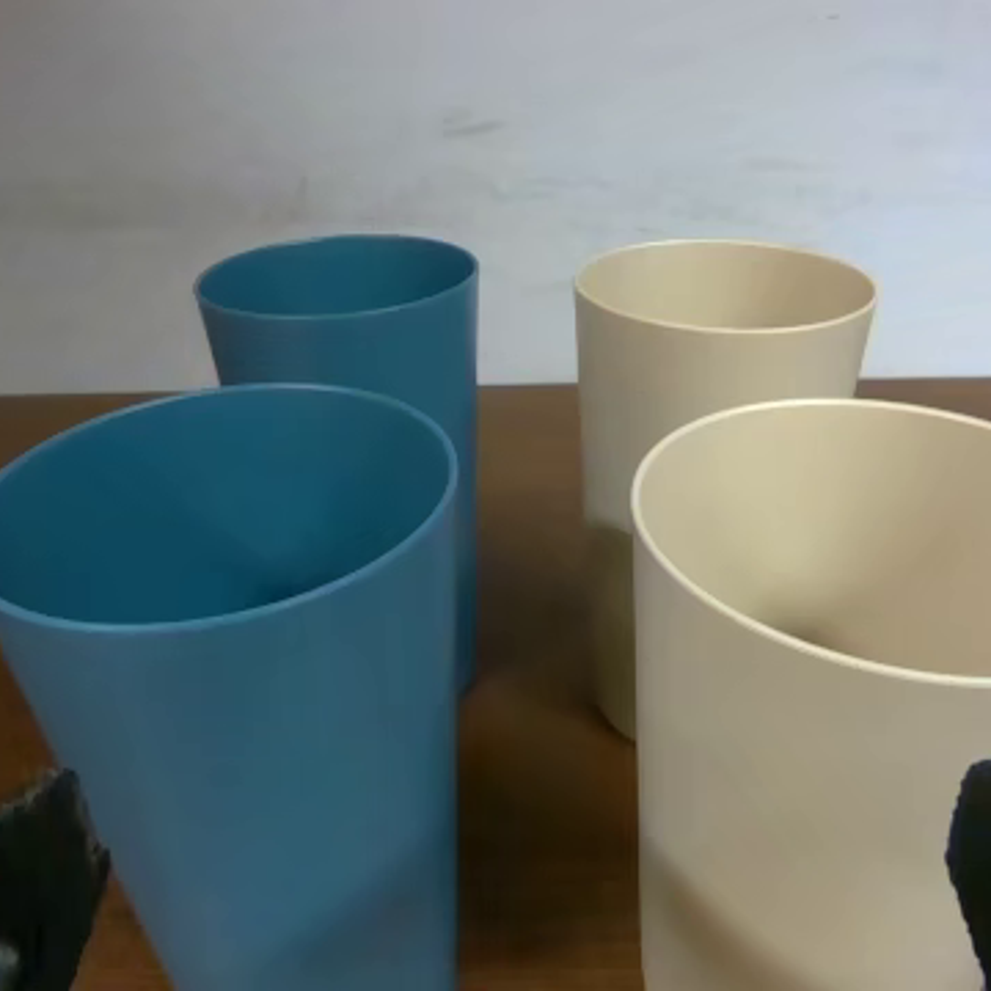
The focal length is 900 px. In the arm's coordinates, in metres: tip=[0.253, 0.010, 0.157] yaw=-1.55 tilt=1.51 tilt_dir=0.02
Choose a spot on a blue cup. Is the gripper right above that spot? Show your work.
Blue cup: pixel (205, 549)
Going straight down, the gripper lands: below the image
Error right in the image: about -0.077 m
Error up in the image: about 0.109 m
Image right, in the arm's axes = (cos(yaw), sin(yaw)) = (cos(-1.55), sin(-1.55)) = (0.021, -1.000)
Image up, in the arm's axes = (-sin(yaw), cos(yaw)) = (1.000, 0.021)
Move = error right * image right + error up * image up = -0.077 * (0.021, -1.000) + 0.109 * (1.000, 0.021) = (0.107, 0.079) m
Target = tip + move = (0.253, 0.010) + (0.107, 0.079) = (0.360, 0.089) m
Distance to move = sqrt(0.107^2 + 0.079^2) = 0.133 m
Lined up (within 0.02 m)? 0.133 >= 0.02, so no
